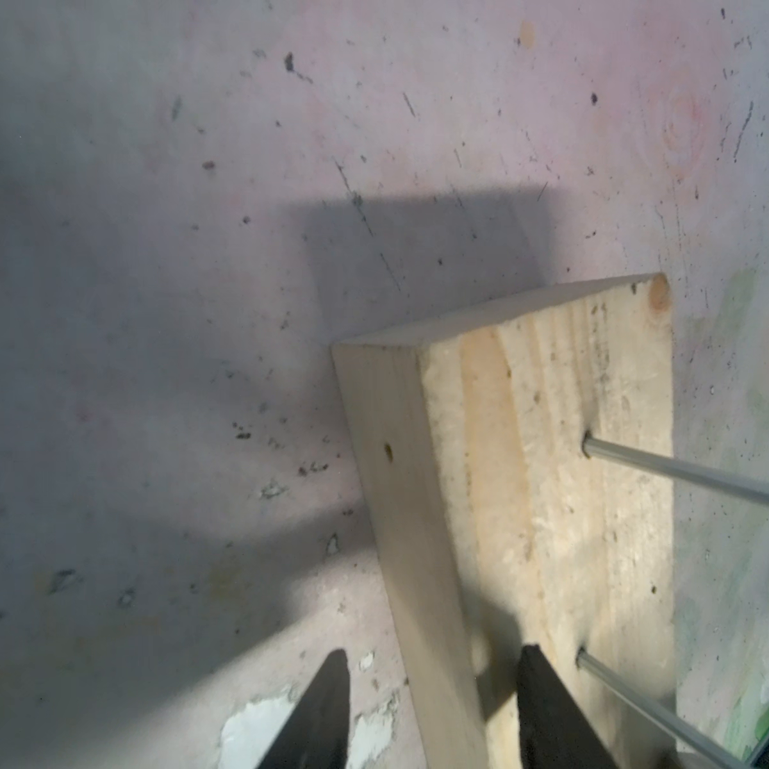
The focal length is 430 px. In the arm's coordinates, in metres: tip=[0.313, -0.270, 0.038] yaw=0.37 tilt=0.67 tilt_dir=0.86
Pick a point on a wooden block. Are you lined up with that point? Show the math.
Wooden block: at (524, 535)
Going straight down, the gripper lands at: (431, 656)
Offset right in the picture ≈ 0.016 m
Offset up in the picture ≈ 0.026 m
Picture right, in the arm's axes = (cos(yaw), sin(yaw)) = (cos(0.37), sin(0.37)) = (0.932, 0.362)
Picture up, in the arm's axes = (-sin(yaw), cos(yaw)) = (-0.362, 0.932)
Move = offset right × picture right + offset up × picture up = 0.016 × (0.932, 0.362) + 0.026 × (-0.362, 0.932) = (0.006, 0.030) m
Goal = tip + move = (0.313, -0.270) + (0.006, 0.030) = (0.319, -0.240) m
Length of the move = √(0.006² + 0.030²) = 0.031 m
Lined up (within 0.02 m)? 0.031 ≥ 0.02, so no
